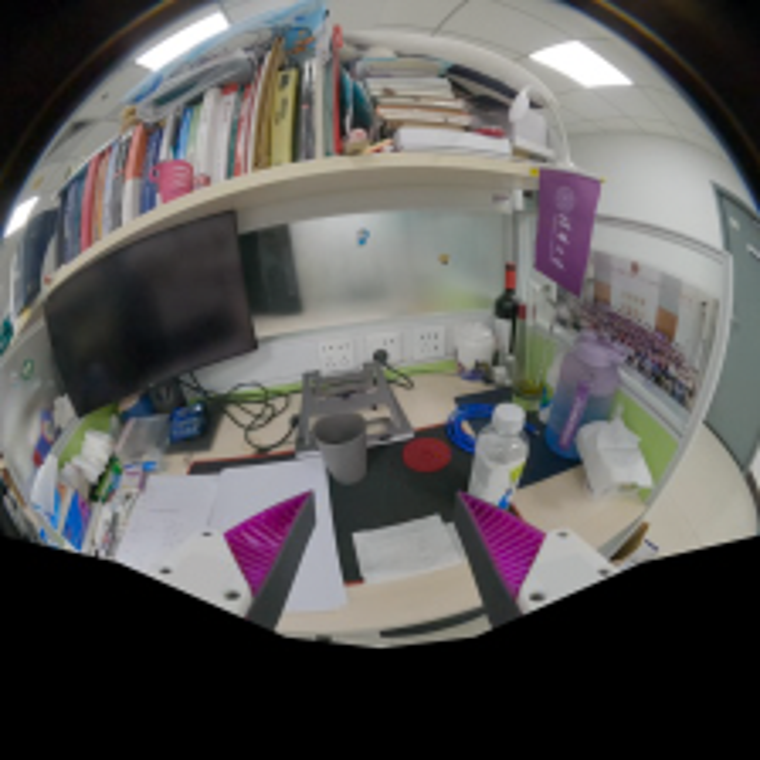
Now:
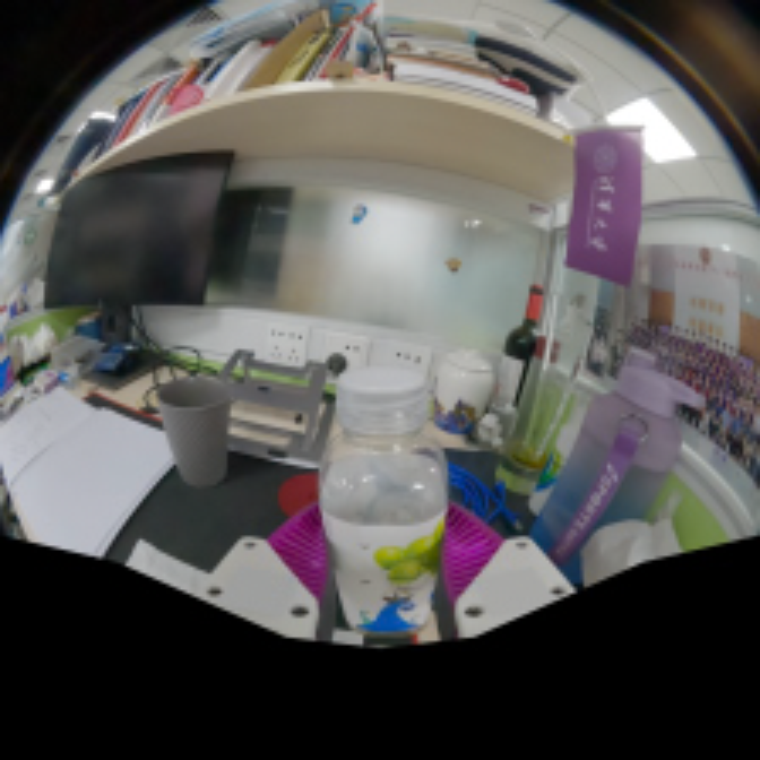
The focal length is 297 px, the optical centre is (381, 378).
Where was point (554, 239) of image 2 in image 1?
[516, 220]
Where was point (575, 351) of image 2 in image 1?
[547, 320]
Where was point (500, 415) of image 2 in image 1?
[506, 364]
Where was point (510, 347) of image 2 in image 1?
[499, 311]
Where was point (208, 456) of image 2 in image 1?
[363, 459]
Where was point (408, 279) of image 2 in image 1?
[413, 278]
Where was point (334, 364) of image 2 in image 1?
[378, 357]
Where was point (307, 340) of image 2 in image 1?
[353, 347]
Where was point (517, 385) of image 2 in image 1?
[509, 337]
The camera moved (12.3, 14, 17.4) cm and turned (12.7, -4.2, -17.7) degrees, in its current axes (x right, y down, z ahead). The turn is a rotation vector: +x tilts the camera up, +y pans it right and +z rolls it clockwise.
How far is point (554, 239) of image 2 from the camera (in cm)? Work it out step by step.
Same point in image 1: (516, 220)
Lens distortion: too large to triangulate
Estimated depth: about 45.2 cm
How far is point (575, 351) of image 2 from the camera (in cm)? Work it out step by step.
Same point in image 1: (547, 320)
Lens distortion: too large to triangulate
Estimated depth: about 31.4 cm
